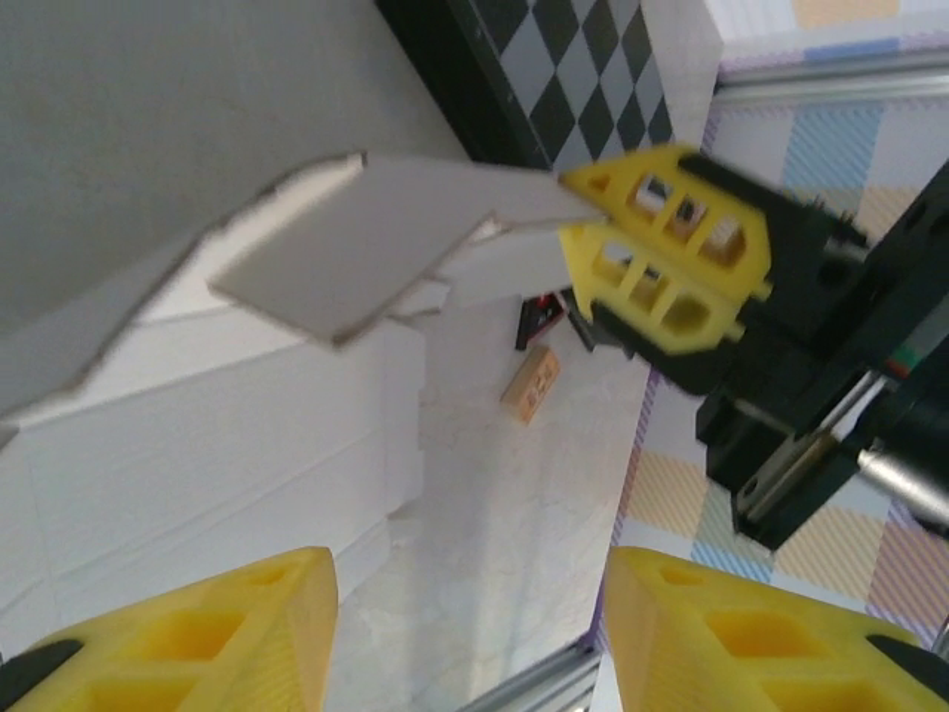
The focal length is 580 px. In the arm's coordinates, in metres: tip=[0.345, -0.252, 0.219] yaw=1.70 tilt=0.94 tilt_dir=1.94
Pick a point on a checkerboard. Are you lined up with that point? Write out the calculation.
Checkerboard: at (568, 70)
Spot straight below the gripper: (30, 375)
Gap right in the picture ~ 0.291 m
Gap up in the picture ~ 0.138 m
Picture right, in the arm's axes = (cos(yaw), sin(yaw)) = (cos(1.70), sin(1.70)) = (-0.129, 0.992)
Picture up, in the arm's axes = (-sin(yaw), cos(yaw)) = (-0.992, -0.129)
Move = gap right * picture right + gap up * picture up = 0.291 * (-0.129, 0.992) + 0.138 * (-0.992, -0.129) = (-0.174, 0.271) m
Goal = tip + move = (0.345, -0.252) + (-0.174, 0.271) = (0.171, 0.019) m
Length of the move = sqrt((-0.174)**2 + 0.271**2) = 0.322 m
Lined up (within 0.02 m)? 0.322 >= 0.02, so no
